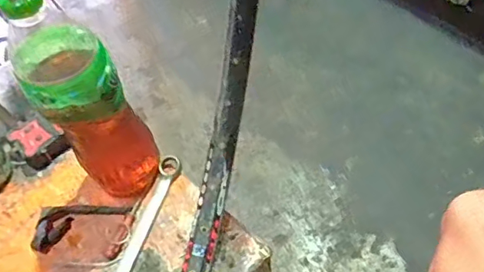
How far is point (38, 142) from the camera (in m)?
0.591
